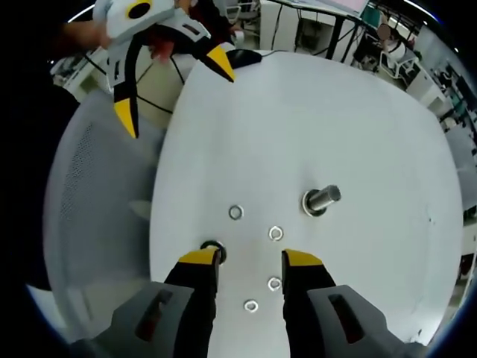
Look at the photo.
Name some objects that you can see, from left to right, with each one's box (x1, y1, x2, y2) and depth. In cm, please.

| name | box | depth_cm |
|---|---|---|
| black rubber ring | [200, 240, 227, 265] | 18.6 |
| black computer mouse | [227, 49, 262, 69] | 27.6 |
| small metal ring | [229, 204, 244, 221] | 20.1 |
| metal bolt | [244, 299, 259, 313] | 16.1 |
| metal bolt | [268, 277, 282, 292] | 17.0 |
| metal bolt | [268, 226, 283, 242] | 19.0 |
| metal bolt | [302, 185, 341, 217] | 16.8 |

